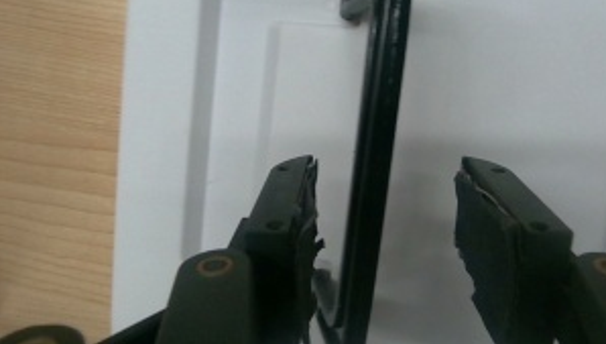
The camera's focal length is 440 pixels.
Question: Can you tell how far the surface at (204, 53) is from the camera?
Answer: 16.2 cm

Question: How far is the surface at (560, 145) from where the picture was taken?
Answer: 12.5 cm

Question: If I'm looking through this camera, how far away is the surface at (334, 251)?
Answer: 15.2 cm

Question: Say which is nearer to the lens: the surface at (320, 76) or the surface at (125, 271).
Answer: The surface at (320, 76)

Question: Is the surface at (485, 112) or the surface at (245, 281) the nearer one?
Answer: The surface at (245, 281)

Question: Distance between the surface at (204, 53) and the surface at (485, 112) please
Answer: 9.9 cm

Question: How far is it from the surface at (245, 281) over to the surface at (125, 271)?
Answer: 13.1 cm

